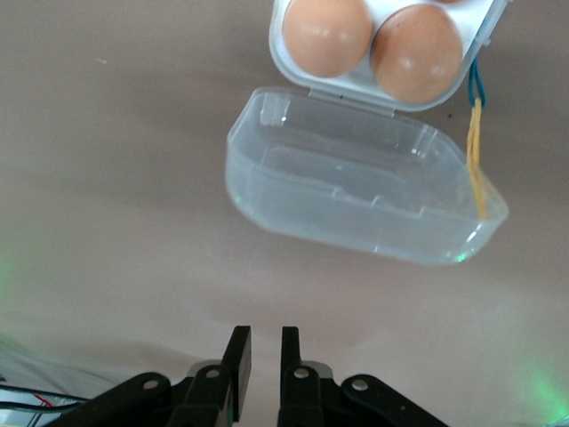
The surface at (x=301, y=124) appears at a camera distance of 7.7 in.
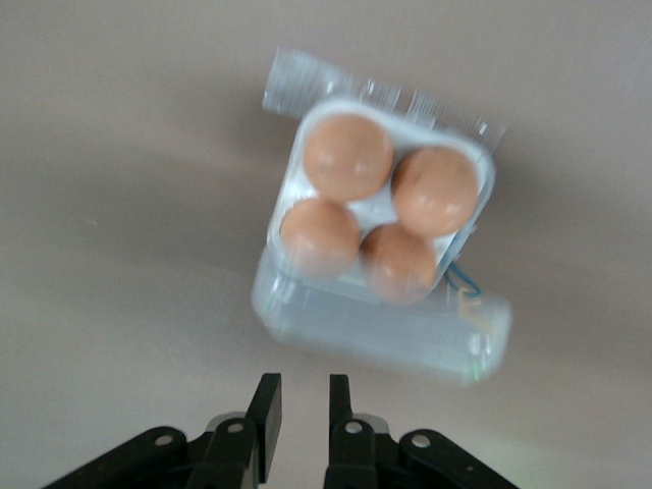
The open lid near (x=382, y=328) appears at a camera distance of 9.8 in.
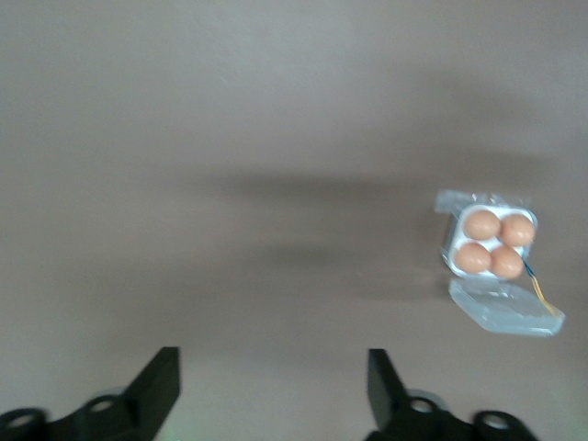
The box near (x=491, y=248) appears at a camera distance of 18.3 in.
